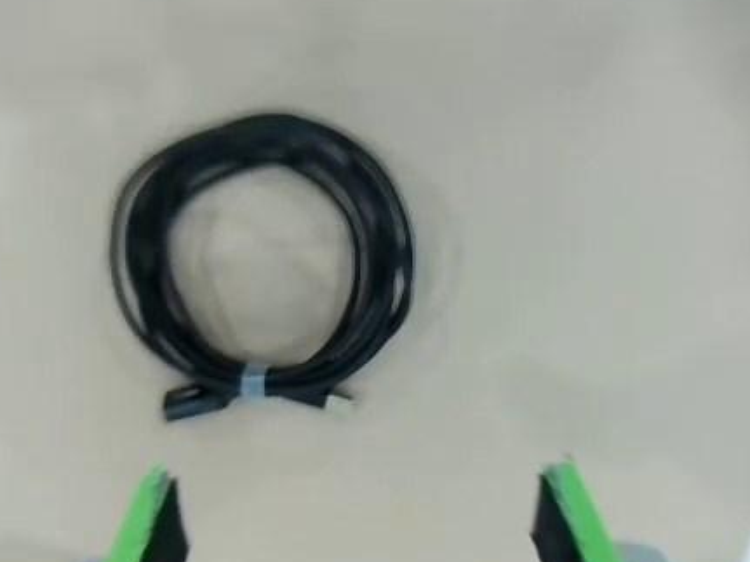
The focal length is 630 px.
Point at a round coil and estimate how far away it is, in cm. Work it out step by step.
Pixel: (261, 260)
Opposite edges: (250, 117), (273, 398)
Apparent span = sqrt((273 - 250)^2 + (398 - 117)^2) = 282 px
True span: about 13.0 cm
Depth = focal length * true span / apparent span = 630 * 13.0 / 282 = 29.0 cm
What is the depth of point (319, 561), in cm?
31.9
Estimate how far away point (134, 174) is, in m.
0.291
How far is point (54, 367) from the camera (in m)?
0.303
